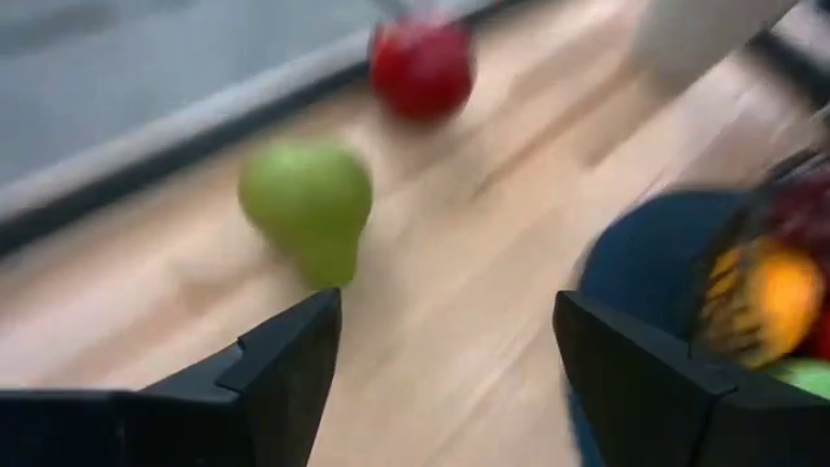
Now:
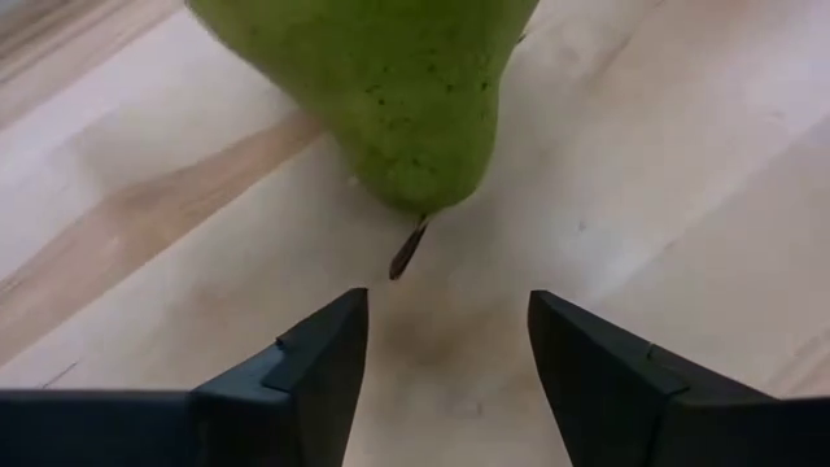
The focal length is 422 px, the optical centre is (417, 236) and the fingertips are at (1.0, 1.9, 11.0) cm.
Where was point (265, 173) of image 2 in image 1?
[256, 280]
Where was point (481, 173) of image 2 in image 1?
[355, 270]
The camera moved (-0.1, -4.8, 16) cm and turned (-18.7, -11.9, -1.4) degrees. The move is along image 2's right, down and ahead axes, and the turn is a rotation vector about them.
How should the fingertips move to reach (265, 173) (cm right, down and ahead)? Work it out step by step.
Match in image 1: (256, 280)
Lens distortion: small
Without the rotation = (256, 280) rotated by (18.7, 11.9, 1.4) degrees = (349, 139)
Shift in x = 349 - 265 = 84 px
Pixels from centre = 349 - 417 = -68 px
Depth = (focal length · move right - pixels from centre · move ahead) / shift = (422 · (-0.1) - (-68) · 16) / 84 = (-42.2 - (-1088)) / 84 = 1045.8 / 84 = 12.4 cm
Right of the camera = (x - centre x) · depth / focal length = (265 - 417) · 12.4 / 422 = -4.5 cm
Down from the camera = (y - centre y) · depth / focal length = (173 - 236) · 12.4 / 422 = -1.9 cm
From the fingertips = (right, down, depth) - fingertips = (-4.5, -1.9, 12.4) - (1.0, 1.9, 11.0) = (-5.5, -3.8, 1.4) cm
Between the fingers? no
